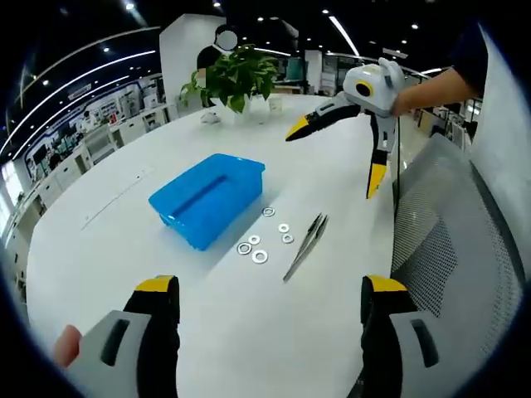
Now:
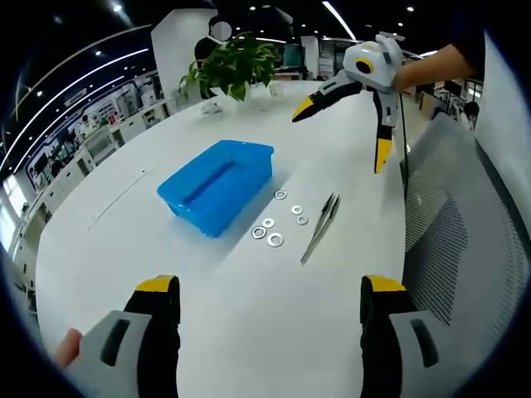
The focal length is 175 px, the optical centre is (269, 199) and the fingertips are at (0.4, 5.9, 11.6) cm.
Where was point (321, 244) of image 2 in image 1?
[305, 263]
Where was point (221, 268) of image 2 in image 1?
[209, 280]
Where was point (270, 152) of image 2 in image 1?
[261, 169]
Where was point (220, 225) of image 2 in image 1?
[207, 238]
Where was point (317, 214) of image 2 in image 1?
[303, 233]
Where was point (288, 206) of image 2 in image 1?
[275, 223]
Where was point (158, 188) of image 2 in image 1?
[150, 197]
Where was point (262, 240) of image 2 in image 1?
[247, 256]
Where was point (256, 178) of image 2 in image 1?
[246, 194]
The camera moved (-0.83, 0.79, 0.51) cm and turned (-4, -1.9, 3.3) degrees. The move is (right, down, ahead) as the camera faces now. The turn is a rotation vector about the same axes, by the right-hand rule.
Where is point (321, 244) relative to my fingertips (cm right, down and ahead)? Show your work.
In image 1: (305, 263)
Lens distortion: small
Without the rotation = (305, 263) rotated by (4, 1.9, -3.3) degrees = (313, 248)
Disparity in x = 313 - 321 = -8 px, too small to triangulate
Depth ~ 20.2 cm
Right of the camera ~ 6.3 cm
Down from the camera ~ 5.5 cm
From the fingertips = (right, down, depth) - fingertips = (6.3, 5.5, 20.2) - (0.4, 5.9, 11.6) = (5.9, -0.4, 8.6) cm
Between the fingers? no
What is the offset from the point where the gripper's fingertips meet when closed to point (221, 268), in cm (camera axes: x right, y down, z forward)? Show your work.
In image 1: (209, 280)
Lens distortion: too large to triangulate
Depth ~ 19.2 cm
Right of the camera ~ -5.6 cm
Down from the camera ~ 8.2 cm
From the fingertips = (right, down, depth) - fingertips = (-5.6, 8.2, 19.2) - (0.4, 5.9, 11.6) = (-6.0, 2.3, 7.6) cm
Between the fingers? no
